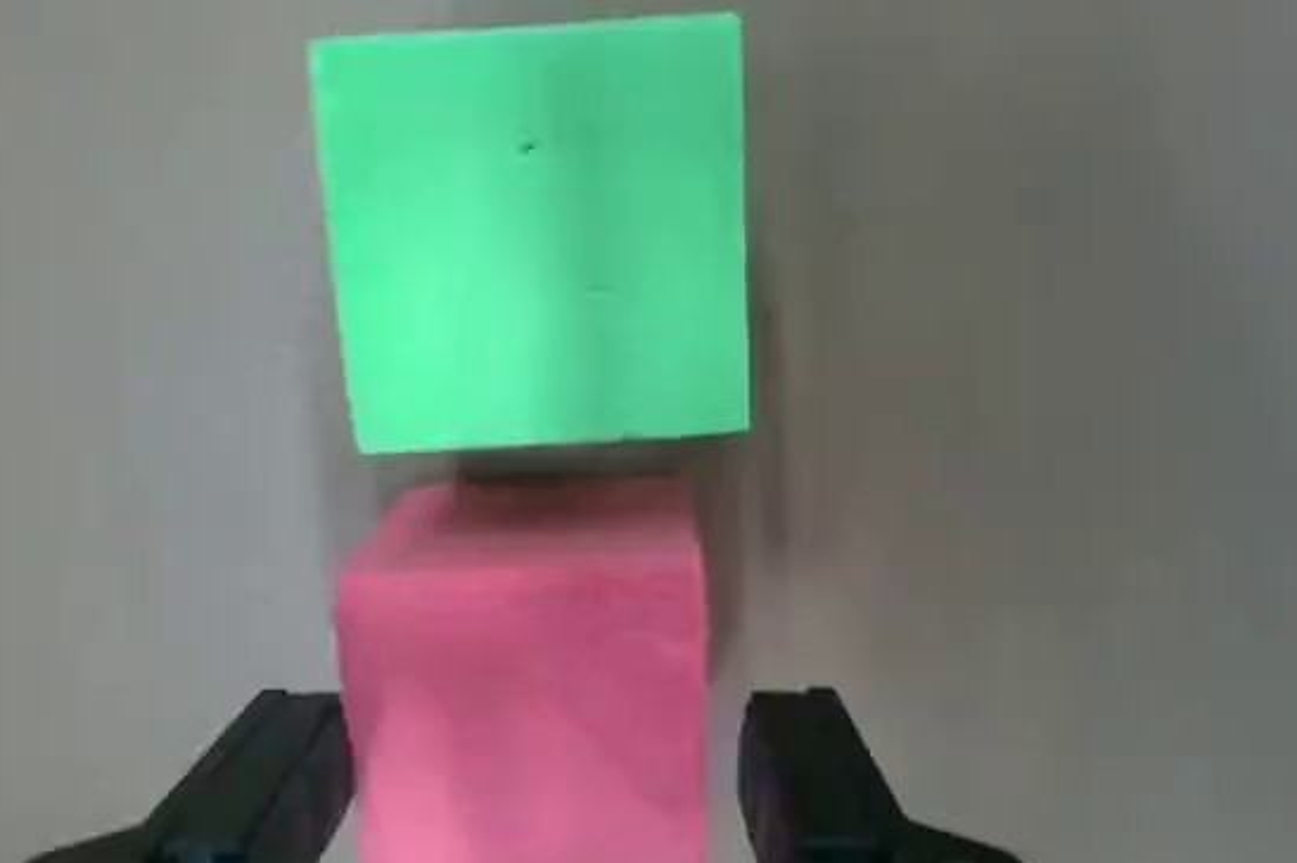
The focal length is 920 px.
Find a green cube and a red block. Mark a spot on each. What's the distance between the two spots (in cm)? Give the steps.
Green cube: at (534, 183), depth ≈ 13.2 cm
Red block: at (522, 627), depth ≈ 14.5 cm
Offset in the image plane ≈ 6.7 cm
Depth offset = 14.5 − 13.2 = 1.3 cm
Total distance = √(offset in the image plane² + depth offset²) = √(6.7² + 1.3²) = 6.8 cm
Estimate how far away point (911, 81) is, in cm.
18.1
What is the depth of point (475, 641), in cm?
14.5
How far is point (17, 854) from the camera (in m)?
0.214
